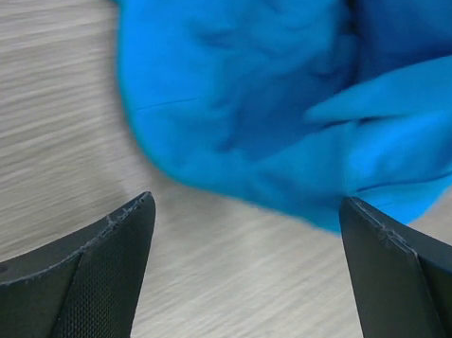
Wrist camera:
Does the blue cloth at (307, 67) lie left or right of the jaws?
Right.

Is the blue cloth still farther away than 6 cm along the line the tool tip is pointing? Reply YES or NO.
YES.

